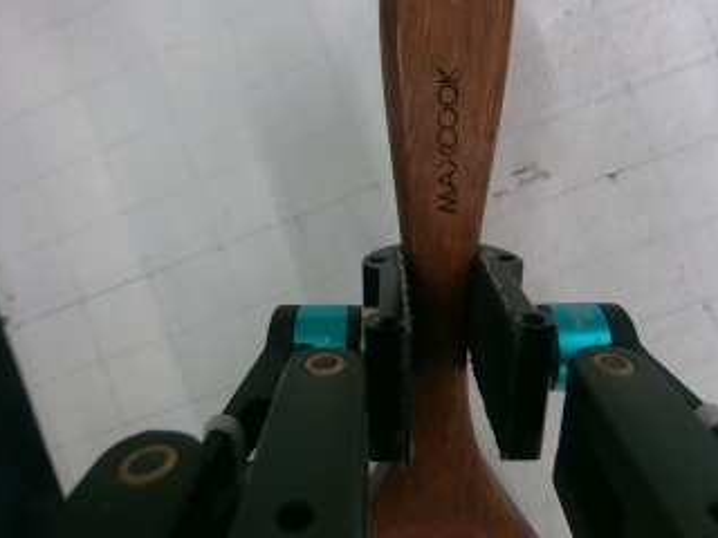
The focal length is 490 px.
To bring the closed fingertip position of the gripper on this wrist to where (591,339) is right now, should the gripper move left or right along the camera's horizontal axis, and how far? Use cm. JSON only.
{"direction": "right", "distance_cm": 2.2}

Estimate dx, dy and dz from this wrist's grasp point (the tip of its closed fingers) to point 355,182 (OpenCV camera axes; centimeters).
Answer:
(-1.6, -3.0, 2.0)

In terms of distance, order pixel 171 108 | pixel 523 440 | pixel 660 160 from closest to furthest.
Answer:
pixel 523 440 → pixel 660 160 → pixel 171 108

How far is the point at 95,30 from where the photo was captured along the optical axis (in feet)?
0.473

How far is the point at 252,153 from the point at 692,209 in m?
0.116

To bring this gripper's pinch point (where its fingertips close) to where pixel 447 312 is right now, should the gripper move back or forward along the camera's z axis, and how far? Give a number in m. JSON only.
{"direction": "back", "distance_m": 0.020}

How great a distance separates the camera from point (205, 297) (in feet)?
0.459

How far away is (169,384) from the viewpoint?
0.467 ft

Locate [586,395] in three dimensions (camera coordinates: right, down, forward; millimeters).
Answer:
(30, 17, 62)

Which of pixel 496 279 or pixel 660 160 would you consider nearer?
pixel 496 279

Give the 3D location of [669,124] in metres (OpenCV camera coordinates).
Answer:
(0.078, -0.036, 0.117)

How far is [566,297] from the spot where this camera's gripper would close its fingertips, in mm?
39

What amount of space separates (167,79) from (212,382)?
8.7 cm

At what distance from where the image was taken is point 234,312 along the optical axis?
13.8 cm

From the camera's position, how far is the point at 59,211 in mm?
147

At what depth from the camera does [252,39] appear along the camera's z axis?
5.35 inches

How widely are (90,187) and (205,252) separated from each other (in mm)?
40

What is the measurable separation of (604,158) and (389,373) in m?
0.087

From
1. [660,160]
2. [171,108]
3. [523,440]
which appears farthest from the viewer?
[171,108]

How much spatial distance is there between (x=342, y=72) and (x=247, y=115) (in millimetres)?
29

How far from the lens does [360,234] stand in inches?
5.18

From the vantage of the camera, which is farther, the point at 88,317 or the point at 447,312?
the point at 88,317

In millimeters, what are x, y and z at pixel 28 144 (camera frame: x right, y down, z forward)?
(-97, -37, 149)

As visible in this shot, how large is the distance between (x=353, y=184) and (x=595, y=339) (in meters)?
0.076

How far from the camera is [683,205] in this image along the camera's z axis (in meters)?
0.117

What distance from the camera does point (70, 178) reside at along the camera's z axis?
0.146 meters
